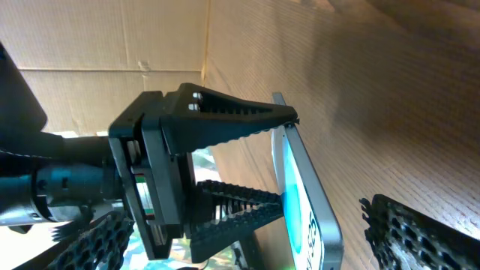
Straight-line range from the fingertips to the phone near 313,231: 3 cm.
